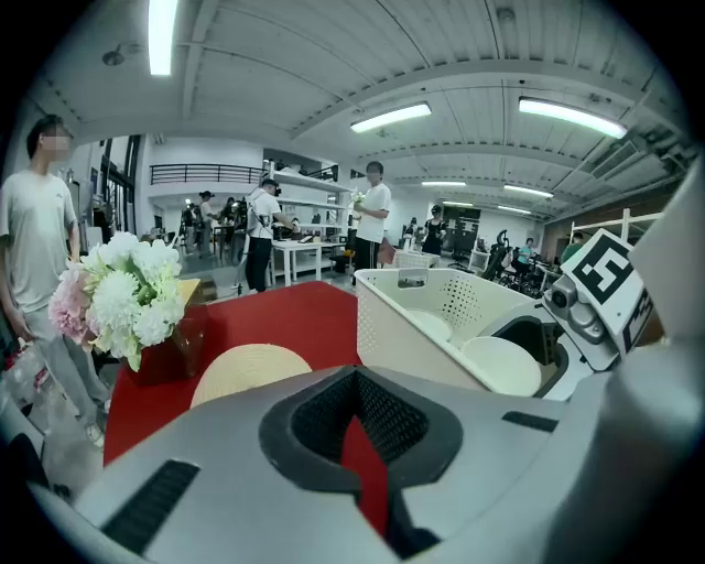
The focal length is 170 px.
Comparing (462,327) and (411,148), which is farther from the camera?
(411,148)

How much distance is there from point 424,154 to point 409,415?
4012 millimetres

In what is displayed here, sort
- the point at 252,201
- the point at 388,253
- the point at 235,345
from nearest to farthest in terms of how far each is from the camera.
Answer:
the point at 235,345, the point at 252,201, the point at 388,253

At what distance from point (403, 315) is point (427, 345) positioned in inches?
1.24

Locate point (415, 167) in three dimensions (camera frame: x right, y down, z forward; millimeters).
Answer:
(1638, -3070, 3645)

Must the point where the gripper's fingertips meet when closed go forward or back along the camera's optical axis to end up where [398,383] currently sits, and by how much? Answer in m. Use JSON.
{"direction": "back", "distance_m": 0.034}

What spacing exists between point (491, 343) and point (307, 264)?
3119mm

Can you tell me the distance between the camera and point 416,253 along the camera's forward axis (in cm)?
264.6

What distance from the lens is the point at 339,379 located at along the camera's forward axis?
86mm

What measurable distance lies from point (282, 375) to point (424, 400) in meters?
0.203

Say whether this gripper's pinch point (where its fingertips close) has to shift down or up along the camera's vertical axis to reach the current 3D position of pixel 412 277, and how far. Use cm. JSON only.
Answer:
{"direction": "up", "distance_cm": 7.0}

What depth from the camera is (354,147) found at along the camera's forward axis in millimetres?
3039

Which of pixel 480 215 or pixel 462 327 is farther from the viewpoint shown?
pixel 480 215

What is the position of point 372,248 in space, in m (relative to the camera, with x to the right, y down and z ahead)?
(0.249, -0.464, 2.017)

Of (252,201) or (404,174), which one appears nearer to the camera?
(252,201)

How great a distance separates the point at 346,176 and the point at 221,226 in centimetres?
317.4

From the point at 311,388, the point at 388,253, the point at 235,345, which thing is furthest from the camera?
the point at 388,253

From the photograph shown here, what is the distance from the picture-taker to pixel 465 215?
4.446 metres

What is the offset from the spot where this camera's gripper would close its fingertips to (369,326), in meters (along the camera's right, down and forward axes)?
(0.014, 0.001, 0.106)

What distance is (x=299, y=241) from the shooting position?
2195mm

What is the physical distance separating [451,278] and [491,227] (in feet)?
19.359

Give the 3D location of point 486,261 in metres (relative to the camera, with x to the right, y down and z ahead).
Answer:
(3.971, -0.724, 4.153)

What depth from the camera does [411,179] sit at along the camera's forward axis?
13.951ft

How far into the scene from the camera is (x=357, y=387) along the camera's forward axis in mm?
96

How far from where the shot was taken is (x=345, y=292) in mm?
547

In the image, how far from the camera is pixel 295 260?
2827 millimetres

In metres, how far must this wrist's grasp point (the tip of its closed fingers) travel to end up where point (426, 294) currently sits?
0.258
